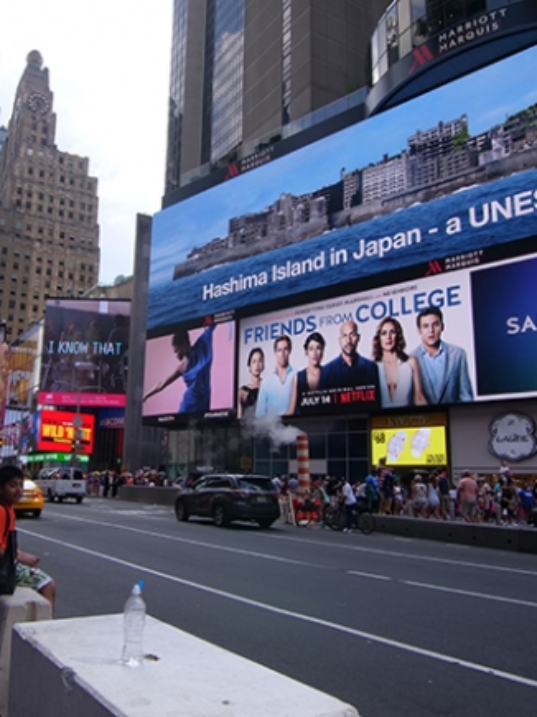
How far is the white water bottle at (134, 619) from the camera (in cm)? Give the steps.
Opposite edges: (137, 581), (132, 667)
Actual span ~ 37.4 cm
Span in the image = sqrt((137 - 132)**2 + (667 - 581)**2) = 86 px
Focal length ~ 620 px
Distance = focal length * actual span / span in the image = 620 * 37.4 / 86 = 269.6 cm
